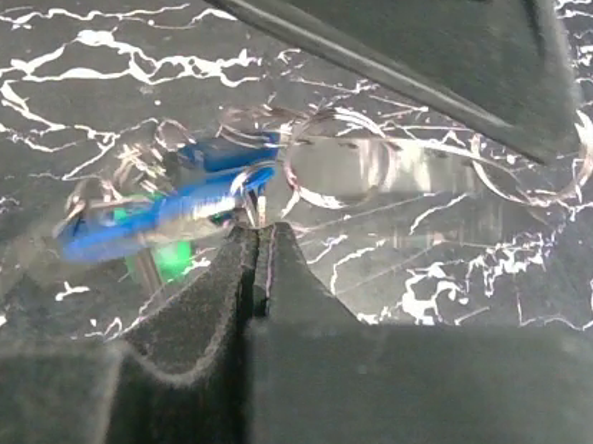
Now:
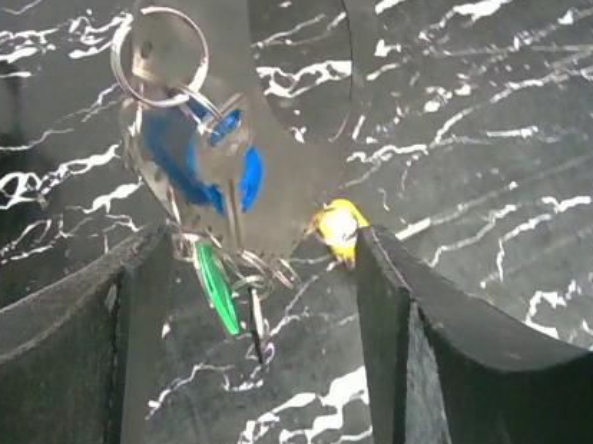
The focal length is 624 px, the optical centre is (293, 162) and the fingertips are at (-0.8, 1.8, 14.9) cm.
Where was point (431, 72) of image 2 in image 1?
[287, 95]
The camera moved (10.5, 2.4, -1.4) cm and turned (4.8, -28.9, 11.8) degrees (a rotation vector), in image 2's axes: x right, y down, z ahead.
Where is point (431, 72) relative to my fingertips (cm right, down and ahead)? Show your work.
Same point in image 1: (287, 95)
Lens distortion: small
Corrected for the turn = (287, 95) rotated by (-4.8, 28.9, -11.8) degrees = (616, 110)
Shift in x = 616 - 431 = 185 px
Pixels from centre = 616 - 293 = 323 px
Depth = (focal length · move right - pixels from centre · move ahead) / shift = (624 · 10.5 - 323 · (-1.4)) / 185 = (6552 - (-452.2)) / 185 = 7004.2 / 185 = 37.9 cm
Right of the camera = (x - centre x) · depth / focal length = (431 - 293) · 37.9 / 624 = 8.4 cm
Down from the camera = (y - centre y) · depth / focal length = (72 - 162) · 37.9 / 624 = -5.5 cm
From the fingertips = (right, down, depth) - fingertips = (8.4, -5.5, 37.9) - (-0.8, 1.8, 14.9) = (9.2, -7.3, 23.0) cm
If I closed now, would that point be between the fingertips? no
